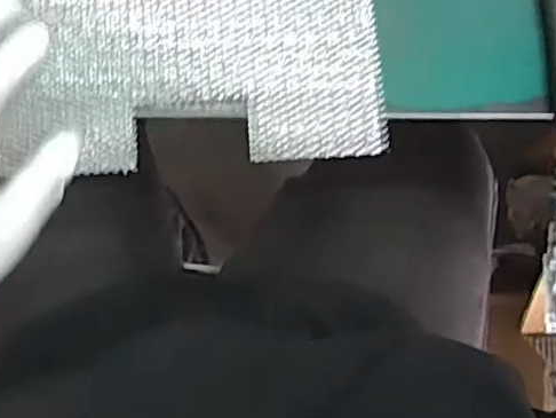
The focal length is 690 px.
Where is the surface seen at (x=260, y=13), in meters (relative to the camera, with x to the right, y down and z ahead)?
(-0.012, -0.131, 0.450)

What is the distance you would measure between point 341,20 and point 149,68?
13.3 cm

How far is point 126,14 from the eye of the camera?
0.431 metres

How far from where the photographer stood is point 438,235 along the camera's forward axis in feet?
2.218

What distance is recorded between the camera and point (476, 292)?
0.694m

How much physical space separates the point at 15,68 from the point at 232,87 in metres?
0.179

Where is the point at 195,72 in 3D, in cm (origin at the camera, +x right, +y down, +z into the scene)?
(-5.4, -9.0, 44.4)

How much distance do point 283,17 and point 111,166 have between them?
15.0 cm

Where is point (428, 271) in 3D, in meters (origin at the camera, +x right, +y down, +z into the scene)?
(0.137, 0.055, 0.667)

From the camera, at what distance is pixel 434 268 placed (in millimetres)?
670

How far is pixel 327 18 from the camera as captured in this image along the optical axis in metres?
0.460

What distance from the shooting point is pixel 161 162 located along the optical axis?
3.742 feet

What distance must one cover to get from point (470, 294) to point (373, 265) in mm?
115

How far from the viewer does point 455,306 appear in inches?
26.35

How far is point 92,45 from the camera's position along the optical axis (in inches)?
16.85

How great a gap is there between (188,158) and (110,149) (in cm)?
71.9

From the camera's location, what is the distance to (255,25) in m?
0.450
